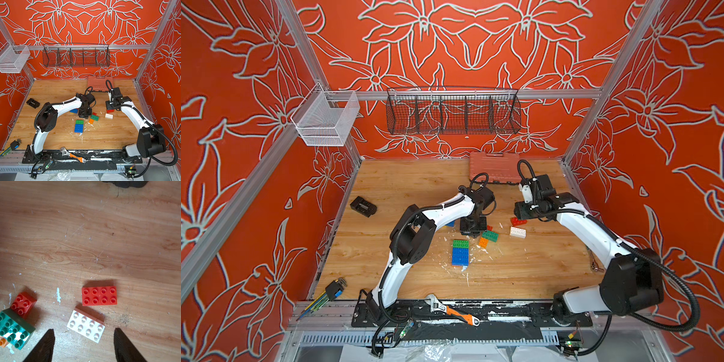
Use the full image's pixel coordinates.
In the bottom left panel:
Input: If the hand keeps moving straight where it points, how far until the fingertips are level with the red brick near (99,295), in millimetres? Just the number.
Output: 97
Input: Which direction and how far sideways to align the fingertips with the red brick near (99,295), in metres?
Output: 0.025 to the right
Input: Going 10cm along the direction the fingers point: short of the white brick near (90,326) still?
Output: no
